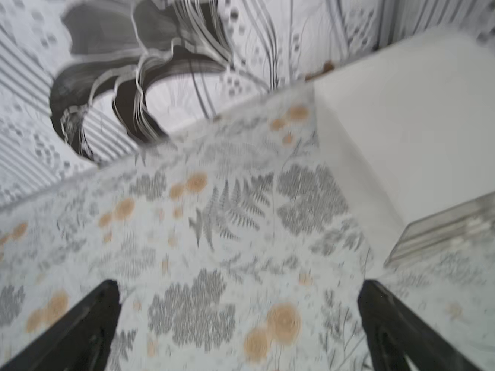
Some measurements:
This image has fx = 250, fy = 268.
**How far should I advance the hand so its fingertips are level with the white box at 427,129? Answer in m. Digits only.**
0.141

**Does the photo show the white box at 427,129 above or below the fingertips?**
above

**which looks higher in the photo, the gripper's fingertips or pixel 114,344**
the gripper's fingertips

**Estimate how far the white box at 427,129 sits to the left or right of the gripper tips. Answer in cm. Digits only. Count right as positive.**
16.1

